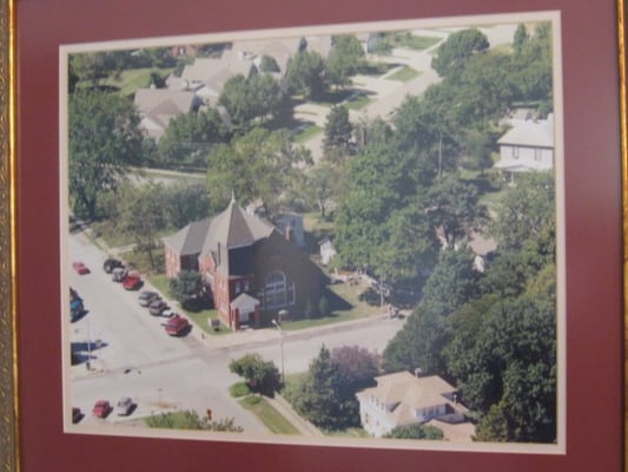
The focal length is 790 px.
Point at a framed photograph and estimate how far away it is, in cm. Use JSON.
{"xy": [315, 235], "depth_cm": 81.2}
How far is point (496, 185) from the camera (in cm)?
78.7
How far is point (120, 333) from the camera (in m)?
0.837
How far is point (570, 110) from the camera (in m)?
0.775
